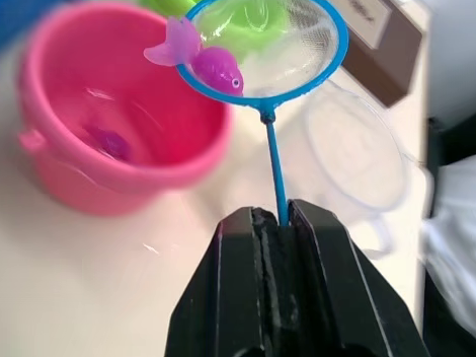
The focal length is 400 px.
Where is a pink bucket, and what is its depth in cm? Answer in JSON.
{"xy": [113, 106], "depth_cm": 27.2}
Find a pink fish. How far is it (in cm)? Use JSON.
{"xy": [205, 57], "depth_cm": 17.0}
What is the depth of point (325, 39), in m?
0.172
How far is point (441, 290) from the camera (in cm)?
69.8
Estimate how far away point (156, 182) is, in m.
0.197
